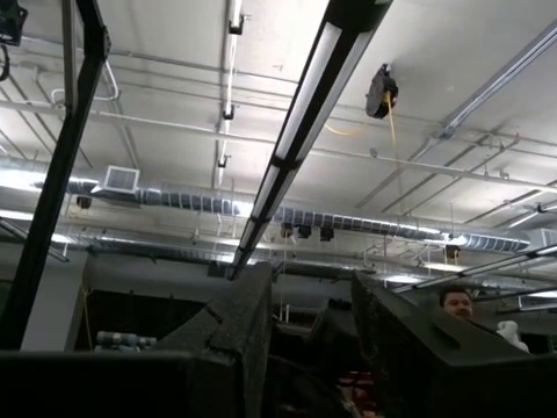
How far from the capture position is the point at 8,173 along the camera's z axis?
137.65 inches

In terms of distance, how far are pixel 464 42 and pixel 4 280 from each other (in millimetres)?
5250

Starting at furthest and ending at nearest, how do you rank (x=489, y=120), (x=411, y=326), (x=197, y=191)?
(x=197, y=191)
(x=489, y=120)
(x=411, y=326)

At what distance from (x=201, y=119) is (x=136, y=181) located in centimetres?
108.5

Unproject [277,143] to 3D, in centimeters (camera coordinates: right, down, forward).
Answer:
(-0.5, -38.3, 219.5)

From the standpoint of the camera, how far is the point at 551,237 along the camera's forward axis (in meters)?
4.285

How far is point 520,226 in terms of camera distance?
434.2 cm

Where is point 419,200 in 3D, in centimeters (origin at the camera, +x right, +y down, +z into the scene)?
(149.9, -9.2, 402.2)

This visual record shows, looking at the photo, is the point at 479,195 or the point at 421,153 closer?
the point at 421,153

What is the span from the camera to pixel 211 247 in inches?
187.53

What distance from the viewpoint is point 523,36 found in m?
2.145

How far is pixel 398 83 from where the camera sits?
100.67 inches

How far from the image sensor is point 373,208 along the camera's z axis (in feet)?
13.974

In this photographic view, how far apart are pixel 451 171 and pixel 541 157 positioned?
71.3cm

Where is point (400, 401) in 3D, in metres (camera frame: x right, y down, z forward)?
(0.024, 0.037, 0.072)

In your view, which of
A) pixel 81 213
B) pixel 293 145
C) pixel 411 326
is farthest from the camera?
pixel 81 213

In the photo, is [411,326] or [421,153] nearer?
[411,326]

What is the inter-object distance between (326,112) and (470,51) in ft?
3.792

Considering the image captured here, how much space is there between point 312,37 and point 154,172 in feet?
7.593

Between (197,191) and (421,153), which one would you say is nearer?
(421,153)

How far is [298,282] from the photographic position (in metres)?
5.071

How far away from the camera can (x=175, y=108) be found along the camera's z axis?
2987mm

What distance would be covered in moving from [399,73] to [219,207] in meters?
2.161
